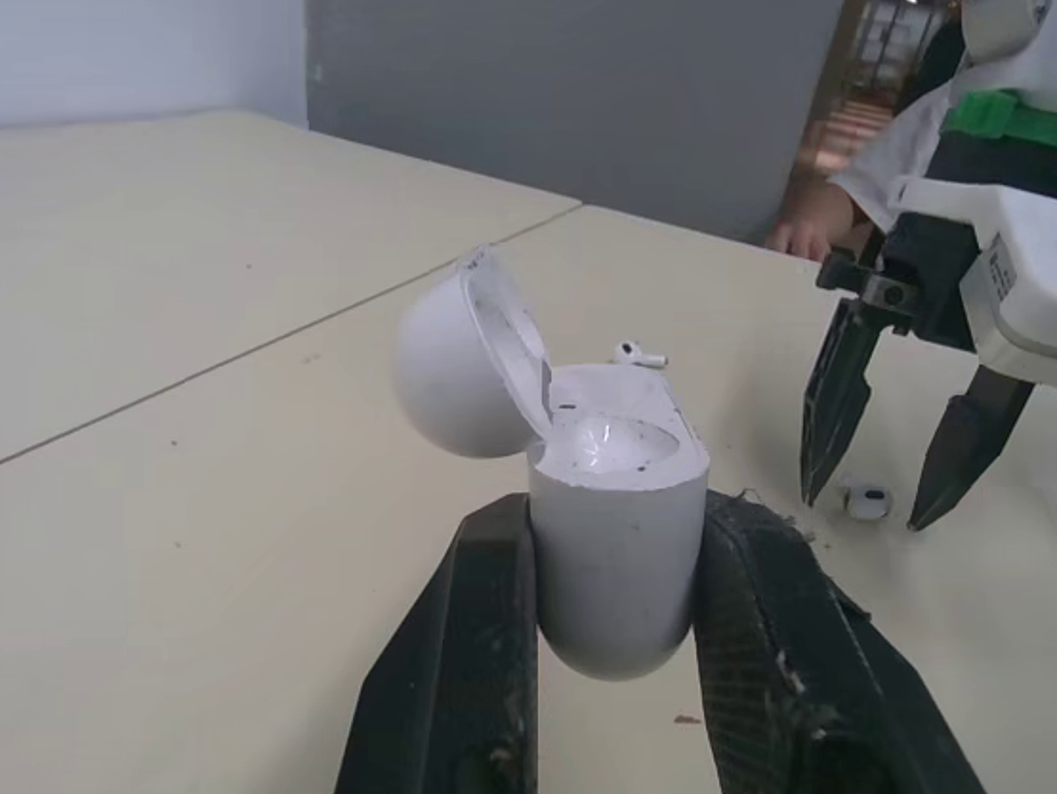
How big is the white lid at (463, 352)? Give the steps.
Physical size ≈ 2.0 cm
Edges: (432, 290), (513, 452)
Size in pixels = √((513 − 432)² + (452 − 290)²) = 181 px
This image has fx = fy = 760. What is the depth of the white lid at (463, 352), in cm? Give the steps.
Distance from the camera = focal length × physical size ÷ size in pixels = 760 × 2.0 ÷ 181 = 8.4 cm
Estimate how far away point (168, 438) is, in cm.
26.7
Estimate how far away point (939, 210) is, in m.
0.212
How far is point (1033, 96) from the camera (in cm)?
20.8
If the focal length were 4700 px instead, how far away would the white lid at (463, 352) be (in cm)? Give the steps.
Distance from the camera = focal length × physical size ÷ size in pixels = 4700 × 2.0 ÷ 181 = 51.9 cm
